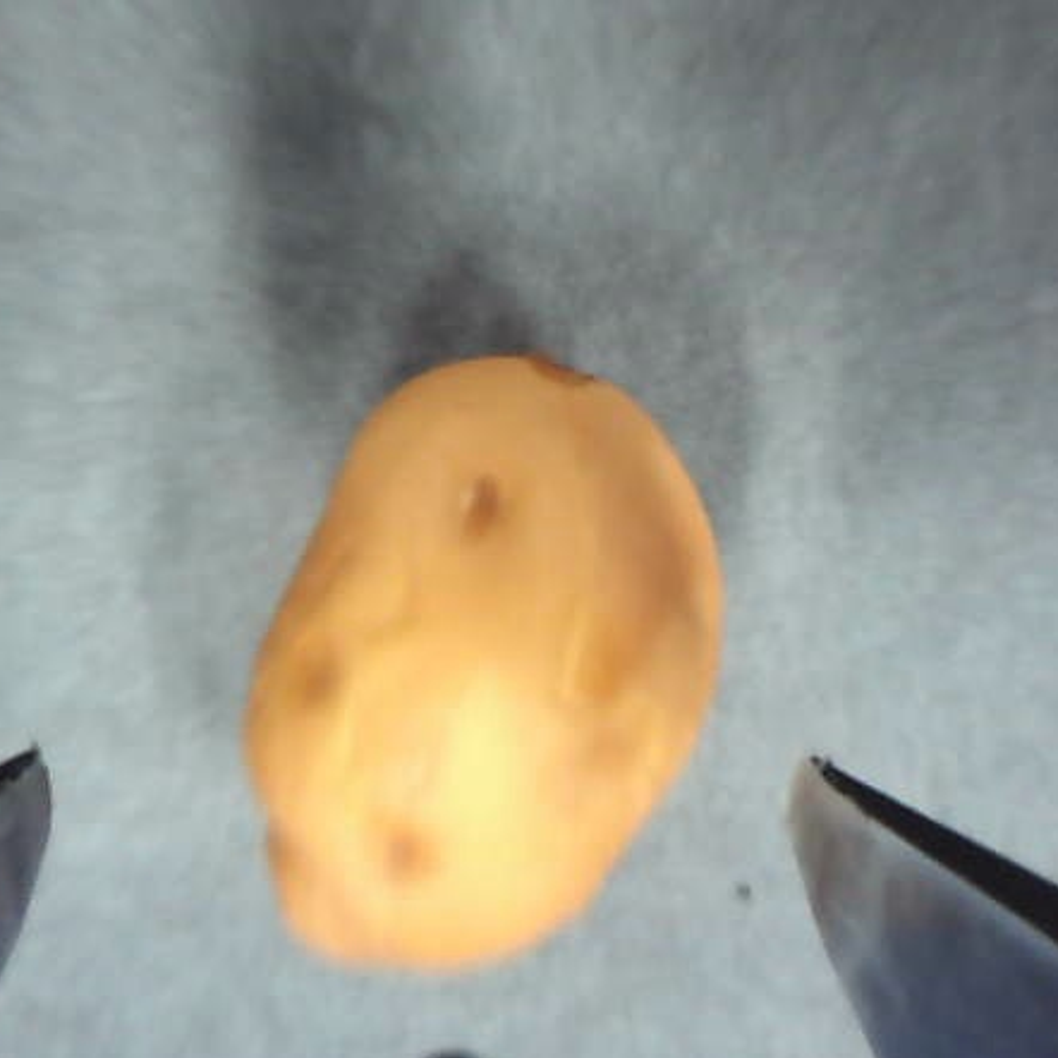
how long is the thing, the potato I'd guess 92mm.
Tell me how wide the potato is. I'd put it at 65mm.
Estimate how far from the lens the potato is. Maybe 143mm.
